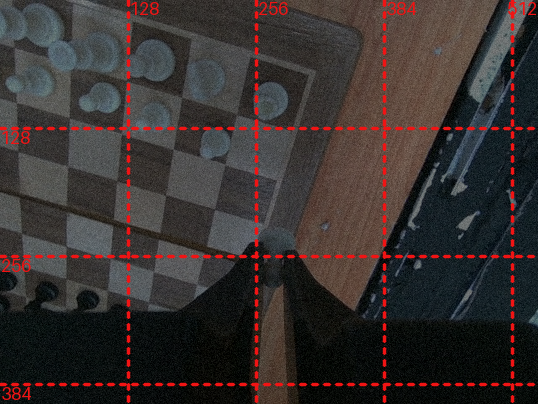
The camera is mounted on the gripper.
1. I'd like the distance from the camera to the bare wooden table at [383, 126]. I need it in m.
0.217
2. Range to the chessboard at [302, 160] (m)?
0.204
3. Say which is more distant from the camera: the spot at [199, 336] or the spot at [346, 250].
spot at [346, 250]
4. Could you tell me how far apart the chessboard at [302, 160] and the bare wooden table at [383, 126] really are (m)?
0.055
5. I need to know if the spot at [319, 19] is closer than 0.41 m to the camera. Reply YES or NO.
YES
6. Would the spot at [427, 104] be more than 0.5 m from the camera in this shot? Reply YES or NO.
NO
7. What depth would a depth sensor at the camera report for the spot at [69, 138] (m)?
0.211
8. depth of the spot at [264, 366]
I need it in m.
0.320
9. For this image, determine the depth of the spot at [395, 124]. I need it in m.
0.215
